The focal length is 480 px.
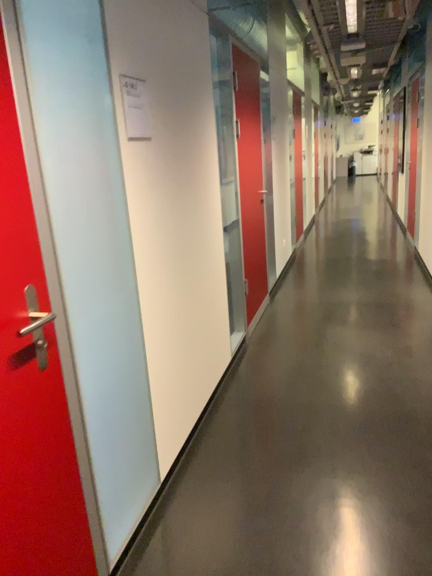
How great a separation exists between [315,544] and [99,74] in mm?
1821

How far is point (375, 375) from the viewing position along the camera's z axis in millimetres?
2986

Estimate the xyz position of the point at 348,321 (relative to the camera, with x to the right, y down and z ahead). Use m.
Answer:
(1.10, 0.33, 3.96)

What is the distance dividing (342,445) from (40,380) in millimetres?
1602

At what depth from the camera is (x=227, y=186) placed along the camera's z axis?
11.3ft

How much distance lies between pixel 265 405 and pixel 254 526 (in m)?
0.92

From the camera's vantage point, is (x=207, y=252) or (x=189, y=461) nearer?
(x=189, y=461)

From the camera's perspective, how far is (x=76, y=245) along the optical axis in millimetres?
1446

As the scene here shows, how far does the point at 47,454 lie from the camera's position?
1303 mm

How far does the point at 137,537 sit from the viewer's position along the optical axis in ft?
6.03

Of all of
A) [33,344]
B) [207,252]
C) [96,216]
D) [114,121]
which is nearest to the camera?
[33,344]

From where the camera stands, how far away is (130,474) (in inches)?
70.3

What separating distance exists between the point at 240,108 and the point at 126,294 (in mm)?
2457

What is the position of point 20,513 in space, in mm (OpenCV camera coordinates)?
(-489, 580, 1209)

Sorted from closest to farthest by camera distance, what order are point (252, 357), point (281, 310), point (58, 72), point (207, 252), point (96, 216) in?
point (58, 72) < point (96, 216) < point (207, 252) < point (252, 357) < point (281, 310)

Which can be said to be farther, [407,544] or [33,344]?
[407,544]

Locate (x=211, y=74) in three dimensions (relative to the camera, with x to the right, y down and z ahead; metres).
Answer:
(-0.02, -1.29, 3.00)

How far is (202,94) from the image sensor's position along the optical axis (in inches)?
101

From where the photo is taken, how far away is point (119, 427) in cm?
171

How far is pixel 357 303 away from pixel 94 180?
3.33 meters

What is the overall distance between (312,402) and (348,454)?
1.61ft

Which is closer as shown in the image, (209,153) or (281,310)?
(209,153)

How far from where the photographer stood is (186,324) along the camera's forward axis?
239 centimetres
